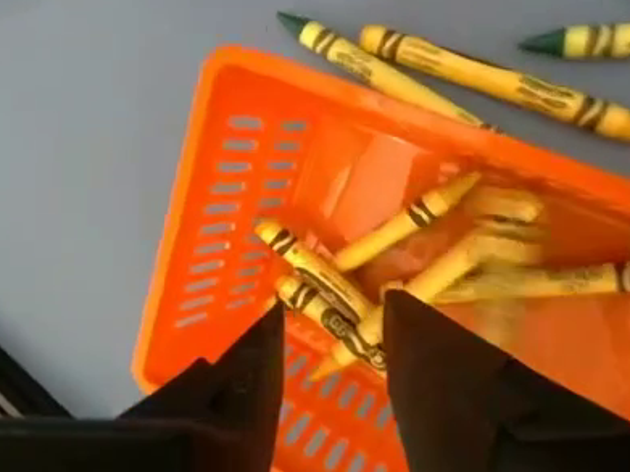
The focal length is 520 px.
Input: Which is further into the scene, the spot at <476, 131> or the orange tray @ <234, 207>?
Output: The orange tray @ <234, 207> is further.
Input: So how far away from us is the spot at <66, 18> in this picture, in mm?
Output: Its depth is about 224 mm.
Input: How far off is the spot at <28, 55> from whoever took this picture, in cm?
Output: 23.8 cm or so.
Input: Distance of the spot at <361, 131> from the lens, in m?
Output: 0.180 m.
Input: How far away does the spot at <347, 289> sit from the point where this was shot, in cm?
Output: It's roughly 17.7 cm from the lens.
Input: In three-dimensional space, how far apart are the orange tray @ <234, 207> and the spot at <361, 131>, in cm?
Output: About 5.1 cm apart.
